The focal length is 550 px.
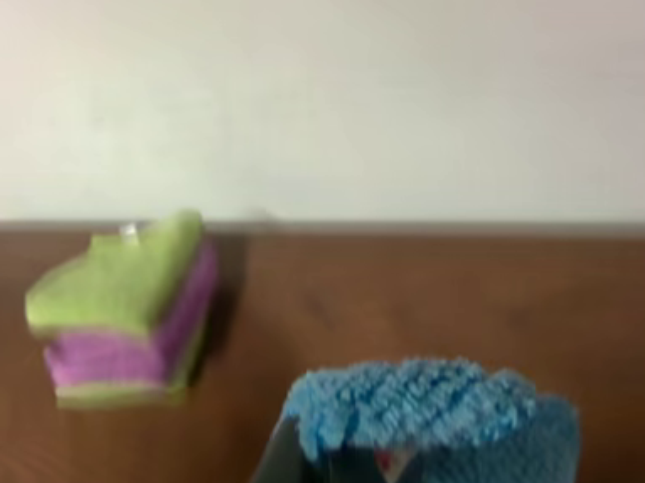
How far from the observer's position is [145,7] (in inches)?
21.07

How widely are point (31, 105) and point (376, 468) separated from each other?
30.16 inches

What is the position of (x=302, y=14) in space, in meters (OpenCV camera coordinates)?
(-0.018, -0.199, 0.483)

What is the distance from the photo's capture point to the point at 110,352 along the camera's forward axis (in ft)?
1.698

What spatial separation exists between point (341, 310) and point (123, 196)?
40.2 cm

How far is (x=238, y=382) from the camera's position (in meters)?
0.515

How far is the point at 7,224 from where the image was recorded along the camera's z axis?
893 mm

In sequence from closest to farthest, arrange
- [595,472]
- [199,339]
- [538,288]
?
[595,472], [538,288], [199,339]

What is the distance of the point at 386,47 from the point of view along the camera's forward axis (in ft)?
1.558

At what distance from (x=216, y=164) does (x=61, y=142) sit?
0.246 metres

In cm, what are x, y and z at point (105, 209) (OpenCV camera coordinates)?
(-32.3, -4.7, 80.8)

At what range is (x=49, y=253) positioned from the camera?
2.578 feet

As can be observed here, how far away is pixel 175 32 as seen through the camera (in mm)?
543

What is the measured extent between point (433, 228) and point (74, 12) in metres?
0.436

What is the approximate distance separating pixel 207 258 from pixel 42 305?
16.8 cm

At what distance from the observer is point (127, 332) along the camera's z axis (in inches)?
19.72

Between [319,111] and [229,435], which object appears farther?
[319,111]

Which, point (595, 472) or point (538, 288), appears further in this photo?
point (538, 288)

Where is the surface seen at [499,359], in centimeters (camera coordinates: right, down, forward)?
(14.3, 9.6, 44.1)

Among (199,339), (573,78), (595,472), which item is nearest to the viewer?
(595,472)

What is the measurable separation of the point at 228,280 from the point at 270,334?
0.343ft

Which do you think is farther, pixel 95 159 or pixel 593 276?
pixel 95 159

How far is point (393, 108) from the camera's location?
0.514 meters
